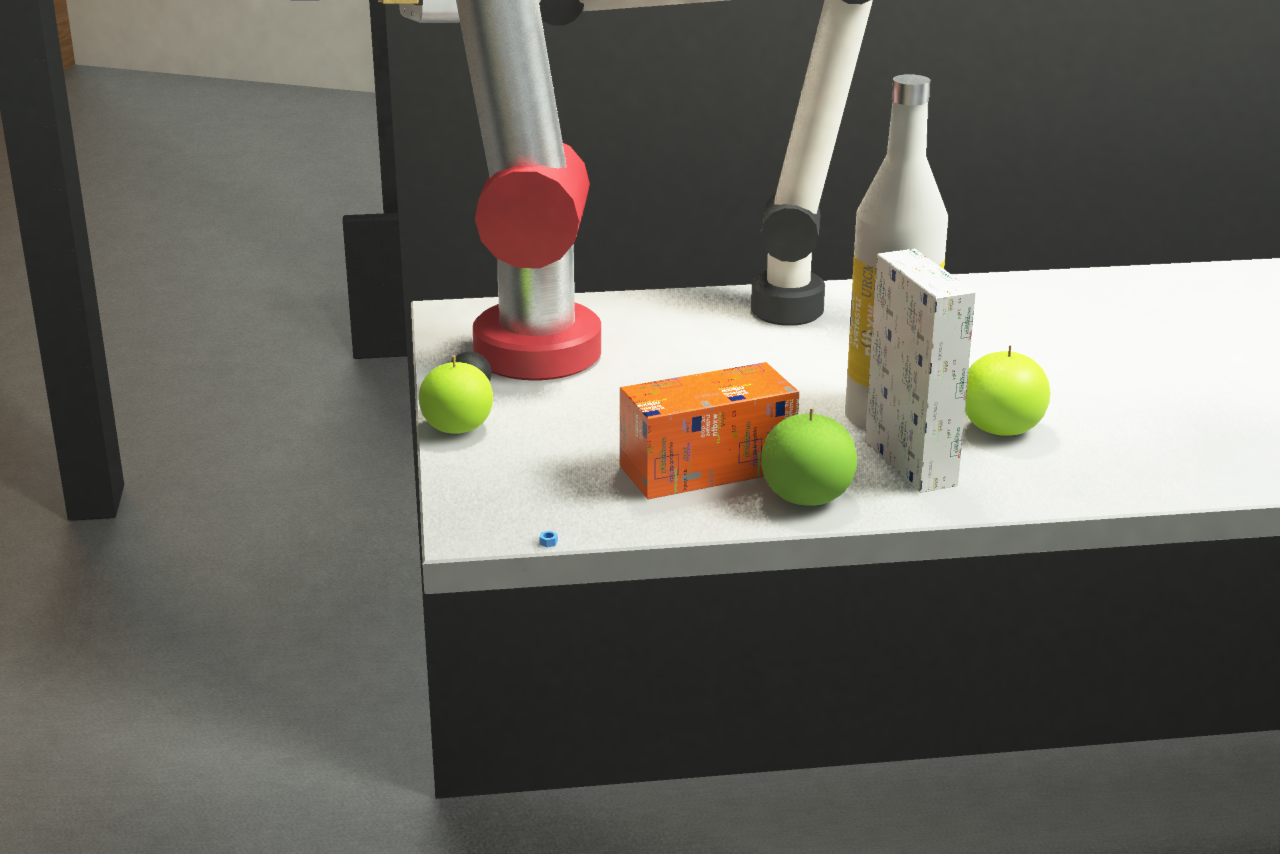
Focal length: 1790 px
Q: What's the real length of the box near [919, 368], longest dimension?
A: 0.18 meters
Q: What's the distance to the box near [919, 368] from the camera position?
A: 1.42 meters
